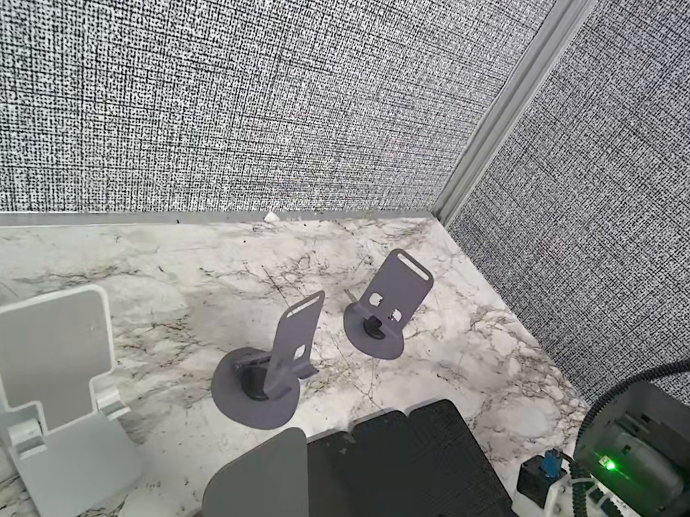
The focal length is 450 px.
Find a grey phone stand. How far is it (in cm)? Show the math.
Position in the image: (55, 405)
Edge pixels: (34, 297), (81, 511)
Size in pixels = √((81 − 34)² + (511 − 297)²) = 219 px
Actual size ≈ 14.3 cm
Depth = focal length × actual size / size in pixels = 450 × 14.3 / 219 = 29.4 cm
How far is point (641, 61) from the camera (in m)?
0.617
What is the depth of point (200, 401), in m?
0.397
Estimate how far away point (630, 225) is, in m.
0.651
